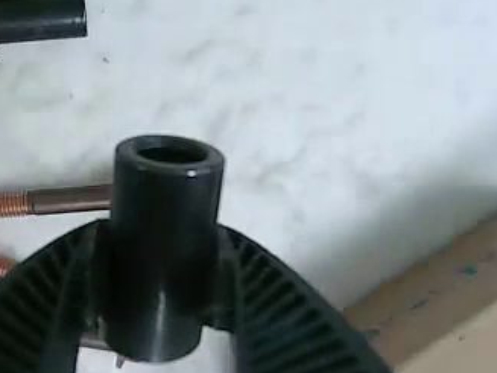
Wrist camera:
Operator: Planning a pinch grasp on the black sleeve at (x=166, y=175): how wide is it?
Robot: ~20 mm
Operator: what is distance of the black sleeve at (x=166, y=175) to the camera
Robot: ~119 mm
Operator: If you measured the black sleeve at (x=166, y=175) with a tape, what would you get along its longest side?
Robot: ~43 mm
